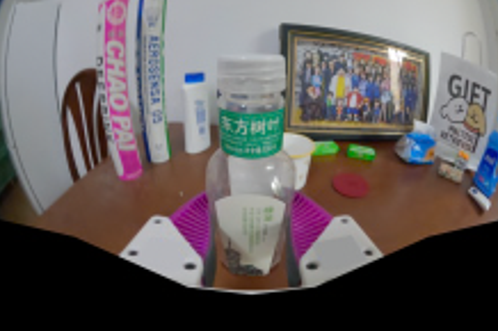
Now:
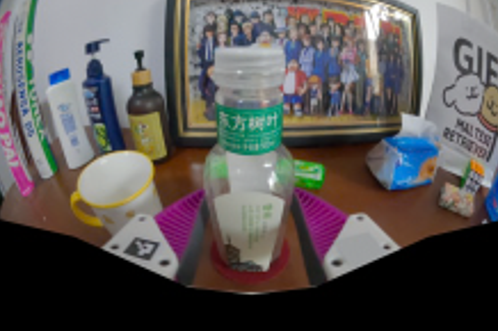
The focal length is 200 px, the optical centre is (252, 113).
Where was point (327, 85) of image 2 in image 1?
[373, 103]
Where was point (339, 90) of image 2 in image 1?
[379, 107]
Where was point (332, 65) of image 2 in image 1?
[376, 91]
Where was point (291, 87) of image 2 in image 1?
[353, 104]
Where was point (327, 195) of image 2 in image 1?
[377, 164]
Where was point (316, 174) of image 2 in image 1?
[371, 151]
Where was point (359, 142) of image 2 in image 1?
[389, 140]
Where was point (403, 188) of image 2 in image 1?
[416, 162]
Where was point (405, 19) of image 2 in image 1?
[420, 60]
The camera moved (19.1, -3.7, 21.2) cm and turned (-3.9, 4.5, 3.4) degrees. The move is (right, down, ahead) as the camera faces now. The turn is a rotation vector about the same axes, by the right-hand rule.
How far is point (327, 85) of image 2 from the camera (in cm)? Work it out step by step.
Same point in image 1: (373, 103)
Lens distortion: too large to triangulate
Depth by eye ≈ 37.3 cm
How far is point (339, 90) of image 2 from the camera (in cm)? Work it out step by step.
Same point in image 1: (379, 107)
Lens distortion: too large to triangulate
Depth by eye ≈ 37.5 cm
